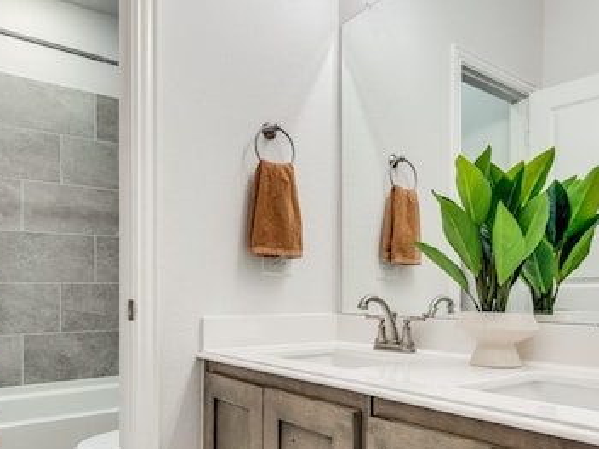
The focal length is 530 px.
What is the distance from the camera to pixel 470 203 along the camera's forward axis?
1.24m

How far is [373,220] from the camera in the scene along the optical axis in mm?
1792

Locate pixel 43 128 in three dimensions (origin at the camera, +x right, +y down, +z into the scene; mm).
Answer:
(-1331, -488, 2894)

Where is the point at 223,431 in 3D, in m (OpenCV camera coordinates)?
(-0.21, 0.57, 1.40)

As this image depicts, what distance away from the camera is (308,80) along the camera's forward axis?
75.0 inches

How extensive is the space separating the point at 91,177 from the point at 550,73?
2.46 meters

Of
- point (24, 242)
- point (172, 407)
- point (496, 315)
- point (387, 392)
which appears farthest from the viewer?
point (24, 242)

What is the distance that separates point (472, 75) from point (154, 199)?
964mm

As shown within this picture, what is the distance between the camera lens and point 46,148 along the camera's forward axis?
2.89 metres

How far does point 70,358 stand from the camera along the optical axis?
282 centimetres

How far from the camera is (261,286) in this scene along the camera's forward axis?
171 cm

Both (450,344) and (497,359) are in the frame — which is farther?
(450,344)

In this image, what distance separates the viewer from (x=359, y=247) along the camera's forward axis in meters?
1.83

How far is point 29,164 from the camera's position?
9.30 feet

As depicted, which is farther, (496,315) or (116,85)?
(116,85)

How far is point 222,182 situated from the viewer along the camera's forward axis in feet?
5.44

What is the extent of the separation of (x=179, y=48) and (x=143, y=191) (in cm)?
45

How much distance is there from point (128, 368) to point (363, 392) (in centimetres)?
77

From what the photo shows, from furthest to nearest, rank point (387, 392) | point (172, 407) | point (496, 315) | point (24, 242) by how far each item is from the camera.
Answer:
point (24, 242), point (172, 407), point (496, 315), point (387, 392)

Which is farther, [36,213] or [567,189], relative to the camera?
[36,213]

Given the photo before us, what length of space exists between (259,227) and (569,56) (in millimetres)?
954

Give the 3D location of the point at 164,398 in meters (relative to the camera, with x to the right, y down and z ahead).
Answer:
(-0.38, 0.50, 1.47)

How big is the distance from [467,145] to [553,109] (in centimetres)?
27
